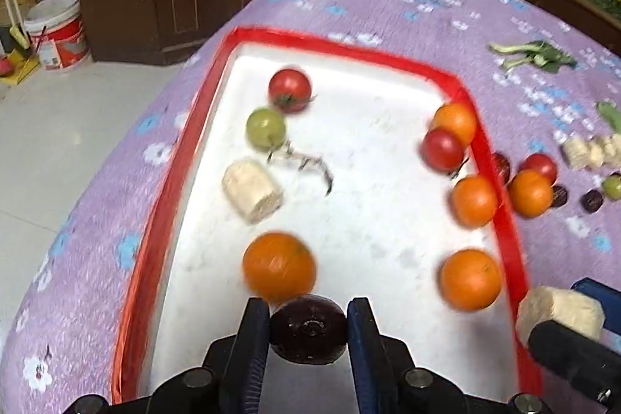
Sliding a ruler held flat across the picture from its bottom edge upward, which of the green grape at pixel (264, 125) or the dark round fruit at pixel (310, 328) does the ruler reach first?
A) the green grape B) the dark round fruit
B) the dark round fruit
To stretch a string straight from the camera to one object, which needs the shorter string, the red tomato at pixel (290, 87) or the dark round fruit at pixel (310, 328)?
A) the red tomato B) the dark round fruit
B) the dark round fruit
